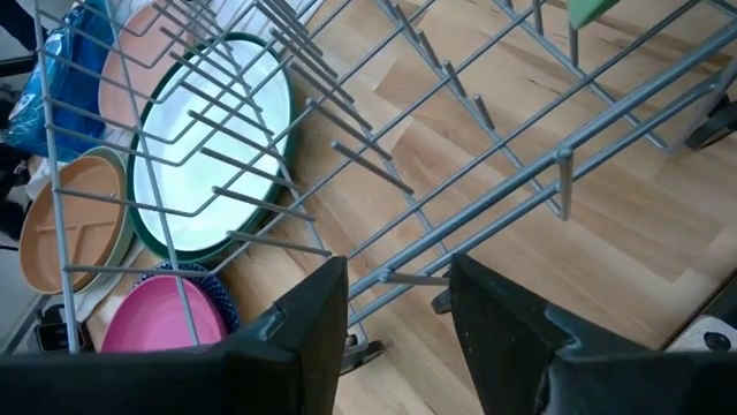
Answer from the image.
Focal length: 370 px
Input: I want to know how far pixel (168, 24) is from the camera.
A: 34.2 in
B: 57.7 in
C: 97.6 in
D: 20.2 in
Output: D
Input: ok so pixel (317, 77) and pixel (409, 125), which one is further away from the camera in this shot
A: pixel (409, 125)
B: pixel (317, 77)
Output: B
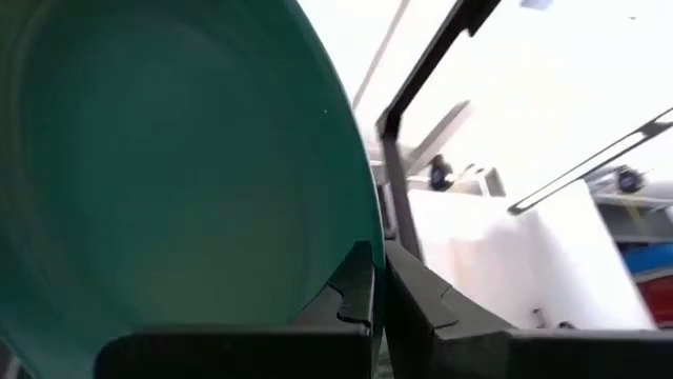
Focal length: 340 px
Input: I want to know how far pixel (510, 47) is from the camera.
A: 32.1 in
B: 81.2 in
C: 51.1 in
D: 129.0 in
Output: B
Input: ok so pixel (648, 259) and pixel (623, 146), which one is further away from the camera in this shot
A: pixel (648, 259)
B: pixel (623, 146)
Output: A
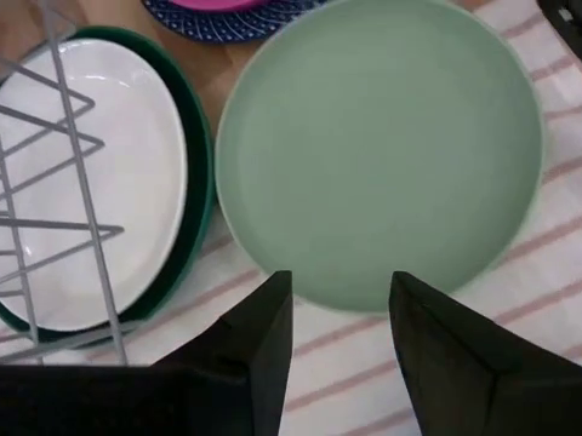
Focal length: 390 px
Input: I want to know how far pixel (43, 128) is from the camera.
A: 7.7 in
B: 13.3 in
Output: B
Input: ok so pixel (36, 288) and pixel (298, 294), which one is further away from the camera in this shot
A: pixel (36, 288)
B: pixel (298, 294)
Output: A
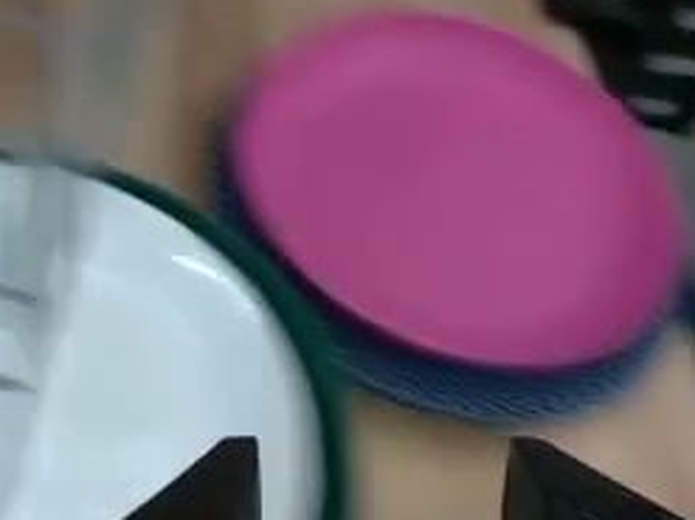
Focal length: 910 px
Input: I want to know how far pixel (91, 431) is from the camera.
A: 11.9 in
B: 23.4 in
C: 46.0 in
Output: A
